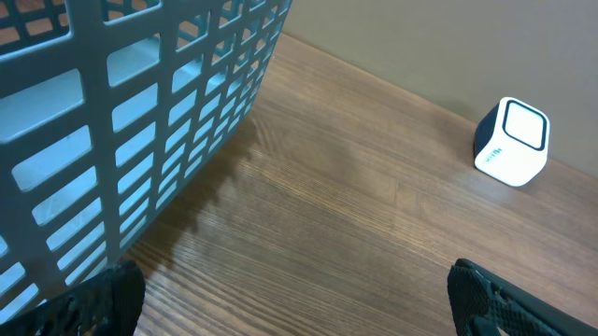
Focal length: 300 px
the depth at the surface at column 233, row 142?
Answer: 36.9 cm
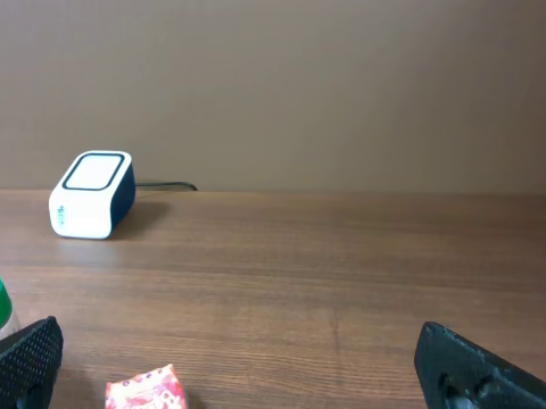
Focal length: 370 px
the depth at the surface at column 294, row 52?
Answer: 53.3 cm
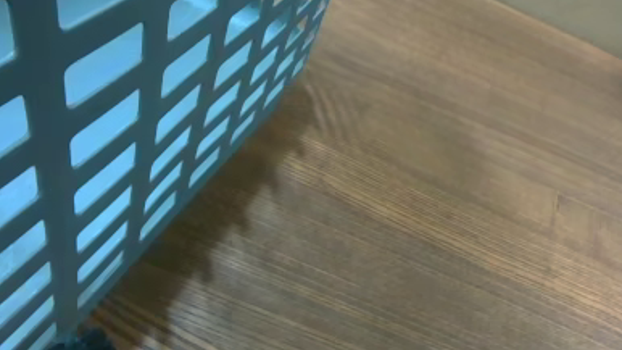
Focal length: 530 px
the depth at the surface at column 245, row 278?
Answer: 29.5 cm
